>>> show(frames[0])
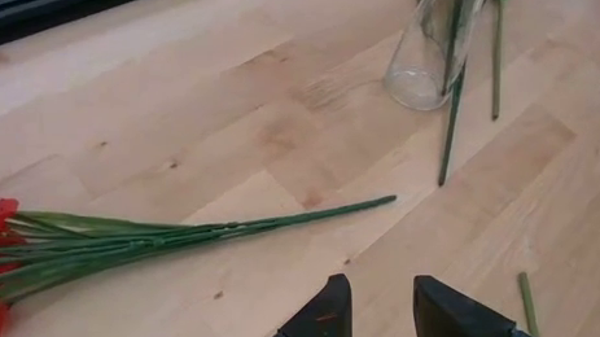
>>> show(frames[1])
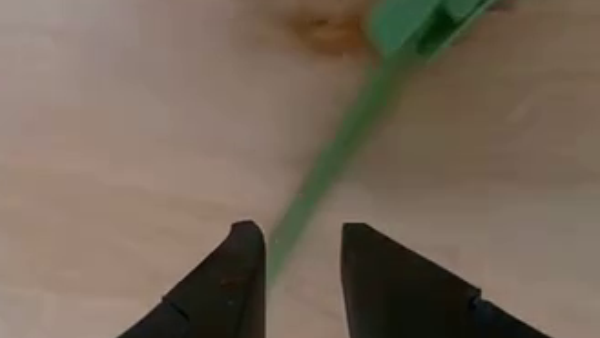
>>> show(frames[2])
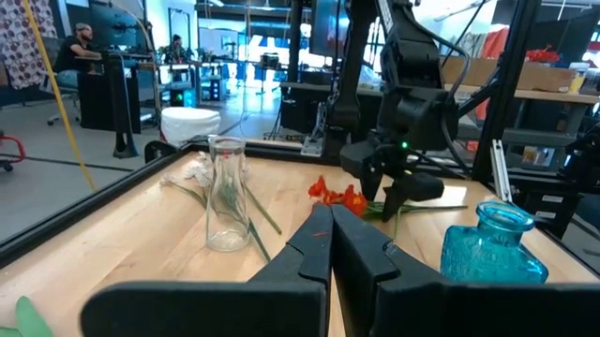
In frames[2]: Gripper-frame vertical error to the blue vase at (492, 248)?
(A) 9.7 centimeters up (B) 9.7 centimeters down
B
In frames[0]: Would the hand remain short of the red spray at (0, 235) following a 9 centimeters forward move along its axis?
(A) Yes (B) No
A
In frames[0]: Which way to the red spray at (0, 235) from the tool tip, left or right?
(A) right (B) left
B
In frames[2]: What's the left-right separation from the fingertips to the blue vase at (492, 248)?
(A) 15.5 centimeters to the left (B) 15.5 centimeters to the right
B
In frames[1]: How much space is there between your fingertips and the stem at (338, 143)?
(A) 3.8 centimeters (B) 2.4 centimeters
B
